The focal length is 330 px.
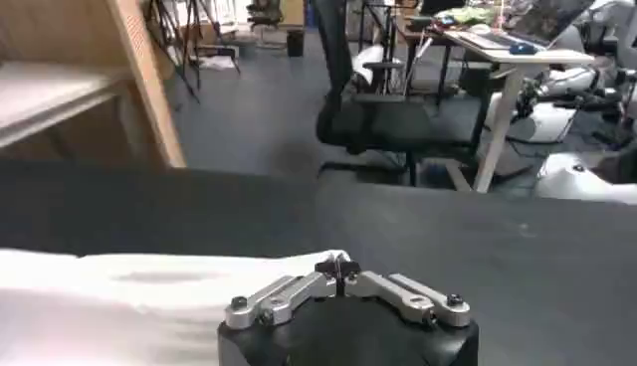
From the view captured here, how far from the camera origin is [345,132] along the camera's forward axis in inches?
56.99

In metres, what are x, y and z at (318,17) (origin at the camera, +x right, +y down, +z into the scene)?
(-0.007, -0.673, 1.278)

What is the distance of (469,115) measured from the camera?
2.797m

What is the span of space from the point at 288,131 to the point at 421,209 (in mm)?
2353

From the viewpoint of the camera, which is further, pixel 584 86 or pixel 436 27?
pixel 436 27

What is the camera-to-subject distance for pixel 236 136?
2.583m

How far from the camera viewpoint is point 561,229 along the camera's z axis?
38.1 cm

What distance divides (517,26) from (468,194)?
1.457m

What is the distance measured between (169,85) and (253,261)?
3909 mm

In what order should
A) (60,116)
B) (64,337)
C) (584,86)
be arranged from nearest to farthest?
1. (64,337)
2. (60,116)
3. (584,86)

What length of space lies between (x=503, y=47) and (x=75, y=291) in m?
1.502

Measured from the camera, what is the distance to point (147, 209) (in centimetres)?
41.9

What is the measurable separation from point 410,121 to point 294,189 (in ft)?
4.007

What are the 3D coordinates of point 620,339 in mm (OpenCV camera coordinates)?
(247, 125, 265)

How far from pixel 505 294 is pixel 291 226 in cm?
23.3

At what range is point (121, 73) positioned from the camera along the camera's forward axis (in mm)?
1072

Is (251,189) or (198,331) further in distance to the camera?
(251,189)

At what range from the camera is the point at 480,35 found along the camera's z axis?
1.494 m

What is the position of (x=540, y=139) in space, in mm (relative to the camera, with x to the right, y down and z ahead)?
(1565, -340, 2283)

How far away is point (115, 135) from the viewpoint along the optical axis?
113.7cm

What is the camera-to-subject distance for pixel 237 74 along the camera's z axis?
414.9 centimetres

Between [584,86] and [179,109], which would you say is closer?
[584,86]

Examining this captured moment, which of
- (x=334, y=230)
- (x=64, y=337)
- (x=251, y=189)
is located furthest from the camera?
(x=251, y=189)
